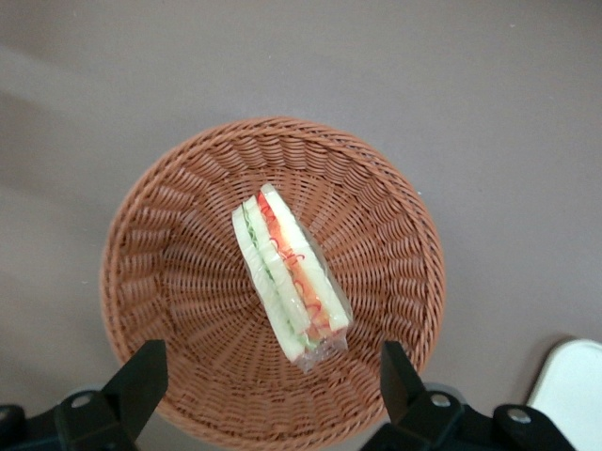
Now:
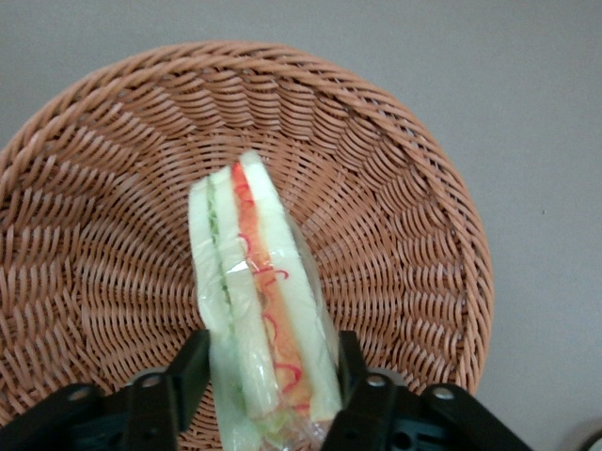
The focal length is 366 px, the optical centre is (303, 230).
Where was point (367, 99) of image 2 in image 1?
[337, 139]
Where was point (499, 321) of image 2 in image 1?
[463, 273]
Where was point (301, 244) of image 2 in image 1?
[310, 238]
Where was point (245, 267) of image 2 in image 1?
[278, 257]
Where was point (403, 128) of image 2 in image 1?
[362, 154]
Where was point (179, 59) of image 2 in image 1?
[217, 136]
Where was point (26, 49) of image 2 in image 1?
[112, 140]
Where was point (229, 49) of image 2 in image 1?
[246, 124]
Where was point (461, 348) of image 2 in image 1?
[427, 291]
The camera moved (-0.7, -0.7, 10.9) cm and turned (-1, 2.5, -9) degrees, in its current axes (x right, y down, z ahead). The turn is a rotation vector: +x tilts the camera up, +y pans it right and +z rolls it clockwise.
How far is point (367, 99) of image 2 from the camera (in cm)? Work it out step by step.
Same point in image 1: (337, 139)
Lens distortion: small
Without the rotation = (337, 139) rotated by (1, -2.5, 9) degrees = (335, 138)
Disparity in y = 138 - 99 = 39 px
Pixels from centre = 138 - 230 = -92 px
Depth = (focal length × move down - pixels from centre × move ahead) / disparity = (366 × (-0.7) - (-92) × 10.9) / 39 = (-256.2 - (-1002.8)) / 39 = 746.6 / 39 = 19.1 cm
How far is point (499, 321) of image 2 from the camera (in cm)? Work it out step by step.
Same point in image 1: (463, 273)
Lens distortion: small
Without the rotation = (463, 273) rotated by (1, -2.5, 9) degrees = (436, 289)
Disparity in x = 436 - 499 = -63 px
Pixels from centre = 436 - 303 = 133 px
Depth = (focal length × move right - pixels from centre × move ahead) / disparity = (366 × (-0.7) - 133 × 10.9) / (-63) = (-256.2 - 1449.7) / (-63) = -1705.9 / (-63) = 27.1 cm
